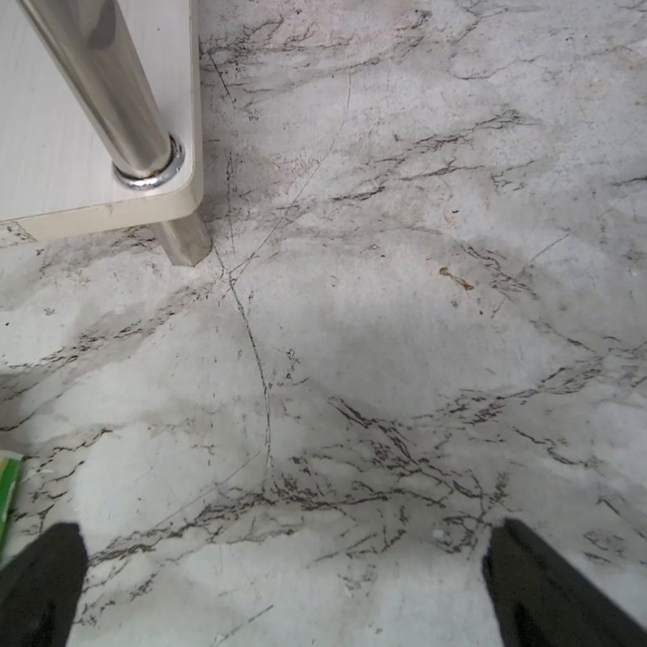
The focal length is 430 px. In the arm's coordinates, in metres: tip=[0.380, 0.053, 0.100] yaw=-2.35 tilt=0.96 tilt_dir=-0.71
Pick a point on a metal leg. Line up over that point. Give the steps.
Metal leg: pixel (184, 237)
Spot straight below the gripper: (307, 554)
Error right in the image ≈ -0.060 m
Error up in the image ≈ 0.132 m
Image right, in the arm's axes = (cos(yaw), sin(yaw)) = (cos(-2.35), sin(-2.35)) = (-0.703, -0.711)
Image up, in the arm's axes = (-sin(yaw), cos(yaw)) = (0.711, -0.703)
Move = error right · image right + error up · image up = -0.060 · (-0.703, -0.711) + 0.132 · (0.711, -0.703) = (0.136, -0.050) m
Target = tip + move = (0.380, 0.053) + (0.136, -0.050) = (0.516, 0.003) m
Length of the move = √(0.136² + (-0.050)²) = 0.145 m
Already lined up (within 0.02 m)? 0.145 ≥ 0.02, so no
